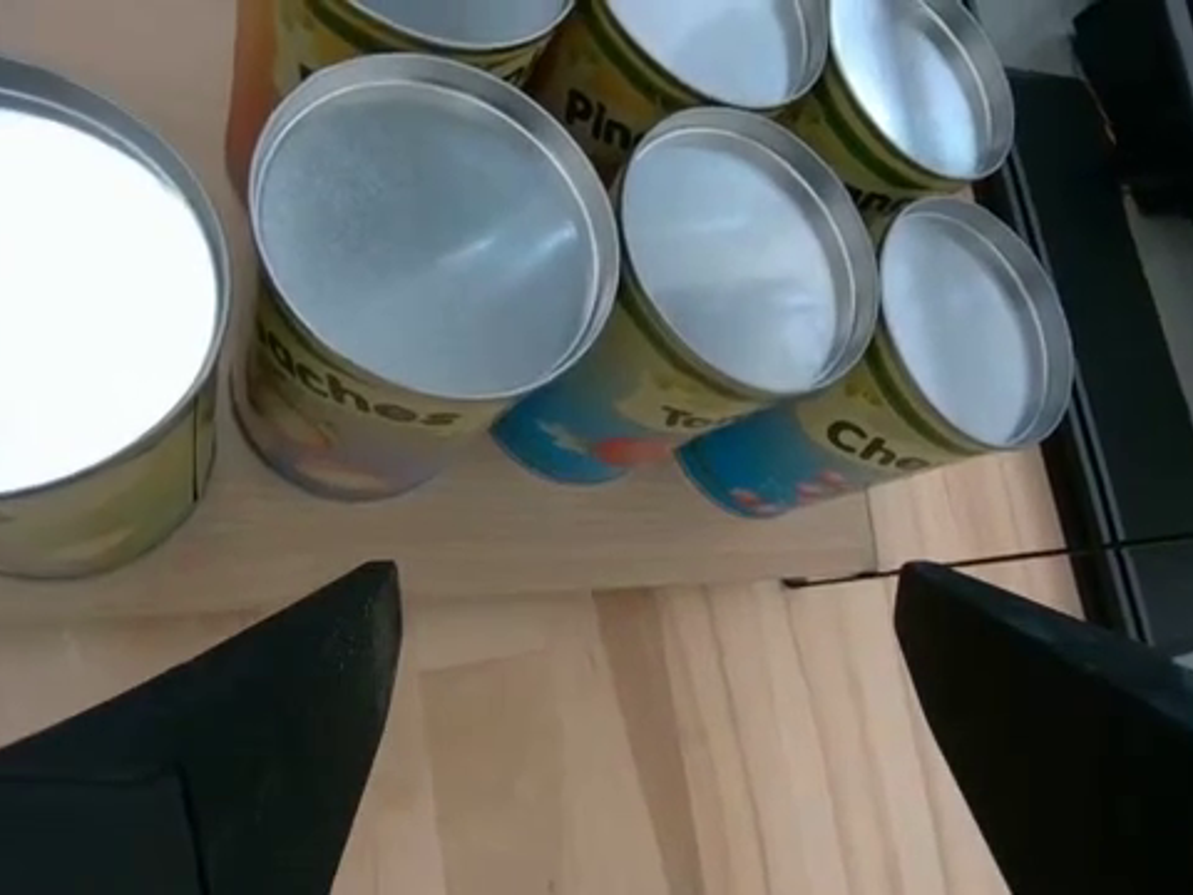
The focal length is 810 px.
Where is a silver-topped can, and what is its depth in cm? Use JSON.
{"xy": [953, 394], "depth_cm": 19.4}
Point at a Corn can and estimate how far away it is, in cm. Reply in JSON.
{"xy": [903, 123], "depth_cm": 21.1}
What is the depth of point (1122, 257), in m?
1.988
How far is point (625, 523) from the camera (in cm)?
26.1
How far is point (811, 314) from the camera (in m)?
0.184
